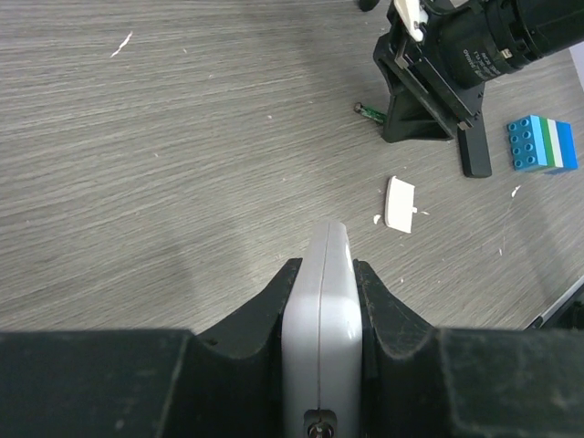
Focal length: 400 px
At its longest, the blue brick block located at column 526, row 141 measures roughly 6.6 cm.
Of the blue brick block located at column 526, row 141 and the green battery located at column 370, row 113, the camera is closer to the green battery.
